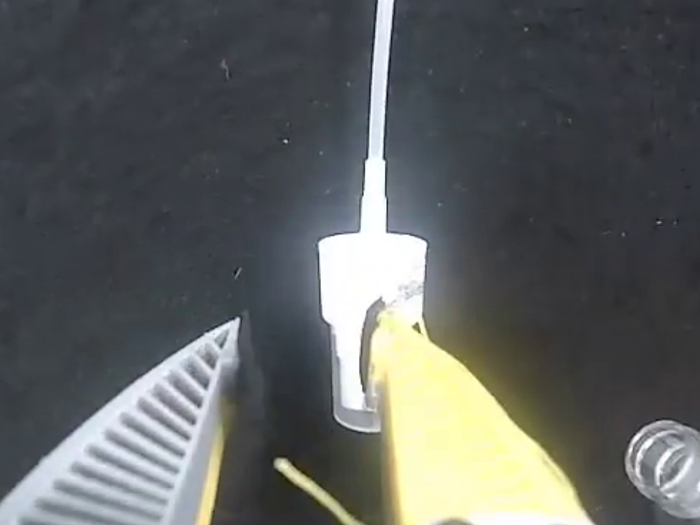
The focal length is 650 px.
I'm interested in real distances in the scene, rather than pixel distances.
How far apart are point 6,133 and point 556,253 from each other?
5.08 inches

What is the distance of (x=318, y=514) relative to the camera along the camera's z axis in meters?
0.160

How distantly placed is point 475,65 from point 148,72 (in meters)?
0.075

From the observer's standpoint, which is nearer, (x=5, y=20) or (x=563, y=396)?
(x=5, y=20)

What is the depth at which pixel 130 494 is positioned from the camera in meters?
0.087

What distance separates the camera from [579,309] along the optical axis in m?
0.166

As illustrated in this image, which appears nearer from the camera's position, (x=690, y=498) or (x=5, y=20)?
(x=5, y=20)

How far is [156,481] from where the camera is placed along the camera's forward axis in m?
0.090

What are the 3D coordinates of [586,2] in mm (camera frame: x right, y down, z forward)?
(56, -62, 158)

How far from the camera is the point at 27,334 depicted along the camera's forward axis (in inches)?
5.54

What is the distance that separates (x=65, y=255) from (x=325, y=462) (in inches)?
3.05

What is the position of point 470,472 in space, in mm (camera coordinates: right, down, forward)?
(17, 29, 92)

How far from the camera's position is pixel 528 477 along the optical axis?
0.301 ft

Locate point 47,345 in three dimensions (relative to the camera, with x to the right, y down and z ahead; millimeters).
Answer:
(-67, 18, 142)

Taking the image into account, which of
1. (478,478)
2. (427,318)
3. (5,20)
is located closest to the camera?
(478,478)

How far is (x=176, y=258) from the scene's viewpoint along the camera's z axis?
0.144 metres

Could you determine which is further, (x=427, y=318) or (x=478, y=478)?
(x=427, y=318)

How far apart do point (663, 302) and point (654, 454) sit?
1.57 inches

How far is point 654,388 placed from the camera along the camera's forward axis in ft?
0.568

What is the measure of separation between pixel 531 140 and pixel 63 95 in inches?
4.23

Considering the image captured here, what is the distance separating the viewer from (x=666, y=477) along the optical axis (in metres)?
0.175

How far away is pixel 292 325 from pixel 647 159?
3.84 inches

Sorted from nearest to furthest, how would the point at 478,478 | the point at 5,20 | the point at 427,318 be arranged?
1. the point at 478,478
2. the point at 5,20
3. the point at 427,318
